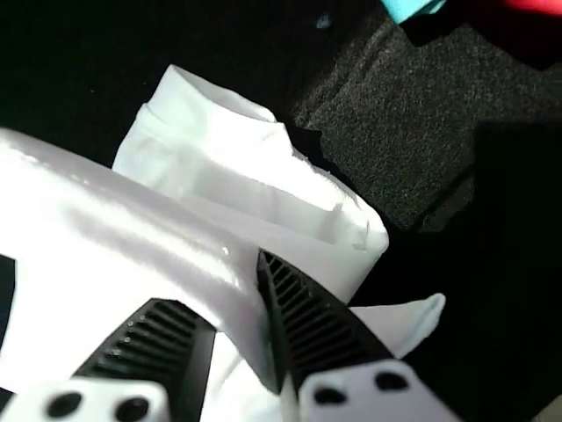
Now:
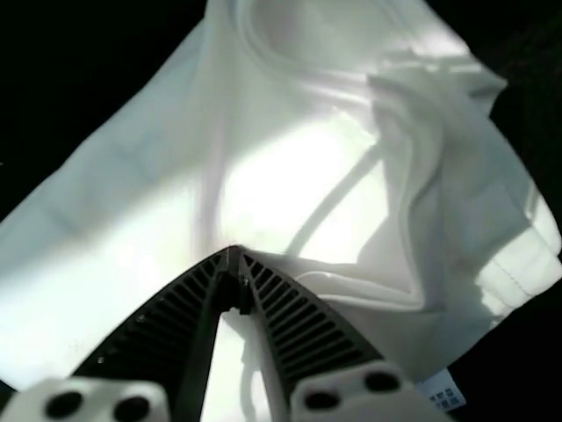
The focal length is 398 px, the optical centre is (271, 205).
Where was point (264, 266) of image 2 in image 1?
moved
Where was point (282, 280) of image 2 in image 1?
moved
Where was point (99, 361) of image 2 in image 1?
on the gripper
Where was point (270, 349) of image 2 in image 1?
on the gripper
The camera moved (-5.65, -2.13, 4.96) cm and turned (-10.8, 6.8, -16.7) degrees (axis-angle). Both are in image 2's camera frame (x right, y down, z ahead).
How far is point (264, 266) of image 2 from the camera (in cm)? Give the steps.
In image 1: it moved, so can't triangulate
Depth: about 12.9 cm
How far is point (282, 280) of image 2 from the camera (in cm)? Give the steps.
In image 1: it moved, so can't triangulate
Depth: about 12.2 cm
